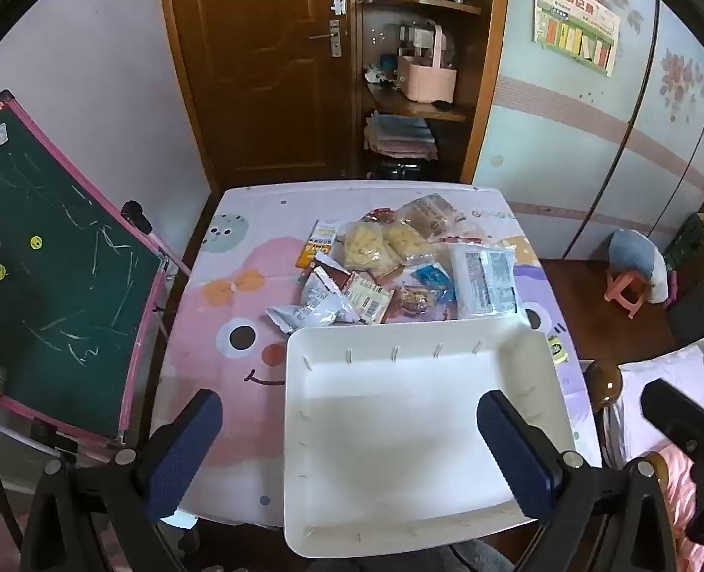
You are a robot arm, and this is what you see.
| distance from camera to the surface at (241,157) (centimeters) | 153.0 |
| the surface at (252,57) / the surface at (241,157) distance (centimeters) | 59.5 |
| distance between the surface at (105,269) and the surface at (337,142) (centimeters) | 130.8 |
| the surface at (550,135) range from camera (centimeters) | 86.5 |
